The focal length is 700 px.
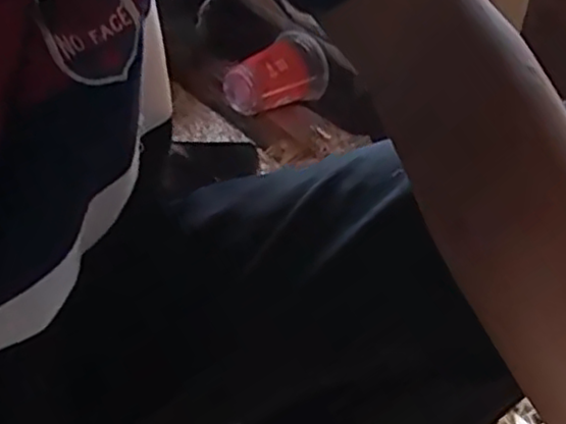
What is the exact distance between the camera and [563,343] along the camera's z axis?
259 millimetres

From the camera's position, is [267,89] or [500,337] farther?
[267,89]

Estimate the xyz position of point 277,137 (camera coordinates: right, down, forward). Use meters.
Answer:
(-0.006, -0.084, 0.777)

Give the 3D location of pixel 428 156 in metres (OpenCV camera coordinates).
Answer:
(0.062, -0.024, 0.294)

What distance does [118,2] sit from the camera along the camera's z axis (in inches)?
9.58

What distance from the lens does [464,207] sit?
288mm

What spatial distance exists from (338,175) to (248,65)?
417mm

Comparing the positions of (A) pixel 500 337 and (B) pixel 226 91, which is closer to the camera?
(A) pixel 500 337

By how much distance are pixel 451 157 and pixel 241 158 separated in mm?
514

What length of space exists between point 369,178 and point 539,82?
0.381 ft

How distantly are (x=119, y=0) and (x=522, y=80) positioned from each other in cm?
15.5

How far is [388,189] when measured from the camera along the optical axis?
362 mm

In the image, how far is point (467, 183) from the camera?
285mm

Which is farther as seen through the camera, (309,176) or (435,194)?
(309,176)

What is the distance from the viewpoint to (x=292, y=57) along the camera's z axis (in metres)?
0.795

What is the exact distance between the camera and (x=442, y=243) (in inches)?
12.03

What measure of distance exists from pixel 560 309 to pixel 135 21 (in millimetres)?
190

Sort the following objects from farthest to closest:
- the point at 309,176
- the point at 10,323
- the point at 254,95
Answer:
the point at 254,95, the point at 309,176, the point at 10,323

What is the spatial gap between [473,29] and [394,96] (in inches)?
1.68

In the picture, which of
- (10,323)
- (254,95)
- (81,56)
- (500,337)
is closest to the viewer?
(81,56)

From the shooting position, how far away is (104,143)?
288 millimetres

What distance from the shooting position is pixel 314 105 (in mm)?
851

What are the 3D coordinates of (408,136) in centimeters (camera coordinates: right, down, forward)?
(5.4, -3.3, 30.1)
